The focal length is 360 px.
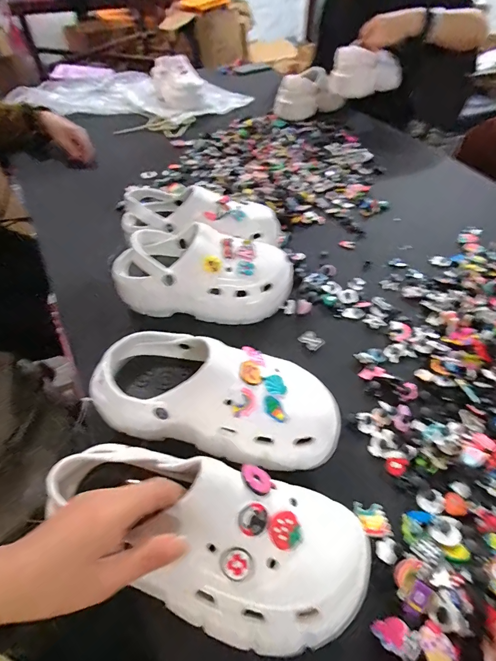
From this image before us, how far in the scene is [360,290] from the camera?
1.898 ft

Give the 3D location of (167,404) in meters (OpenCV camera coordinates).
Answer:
(-0.079, 0.073, 0.350)

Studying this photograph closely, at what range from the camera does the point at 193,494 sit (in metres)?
0.27

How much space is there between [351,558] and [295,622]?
0.06 m

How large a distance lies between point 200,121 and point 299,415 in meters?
0.97

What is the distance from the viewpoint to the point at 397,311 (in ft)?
1.81

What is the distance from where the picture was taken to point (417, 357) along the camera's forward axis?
19.40 inches

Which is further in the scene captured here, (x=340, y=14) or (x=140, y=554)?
(x=340, y=14)

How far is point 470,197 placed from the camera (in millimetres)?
737

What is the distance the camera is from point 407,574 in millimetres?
318

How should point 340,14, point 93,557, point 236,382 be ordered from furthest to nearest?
point 340,14 → point 236,382 → point 93,557

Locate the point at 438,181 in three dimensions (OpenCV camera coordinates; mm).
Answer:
(410, -321, 771)

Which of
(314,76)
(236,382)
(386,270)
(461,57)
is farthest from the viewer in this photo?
(461,57)

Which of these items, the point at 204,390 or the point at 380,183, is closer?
the point at 204,390

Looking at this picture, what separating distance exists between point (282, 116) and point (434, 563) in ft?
3.51

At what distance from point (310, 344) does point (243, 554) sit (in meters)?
0.29

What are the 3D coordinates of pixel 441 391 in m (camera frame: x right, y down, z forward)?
(0.248, 0.078, 0.459)

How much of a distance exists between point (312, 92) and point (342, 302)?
69.8 cm

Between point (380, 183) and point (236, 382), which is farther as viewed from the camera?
point (380, 183)

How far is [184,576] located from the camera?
270mm

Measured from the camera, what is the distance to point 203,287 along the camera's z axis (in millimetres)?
485

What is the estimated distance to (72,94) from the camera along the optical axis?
1.03 metres

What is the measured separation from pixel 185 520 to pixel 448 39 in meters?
1.25
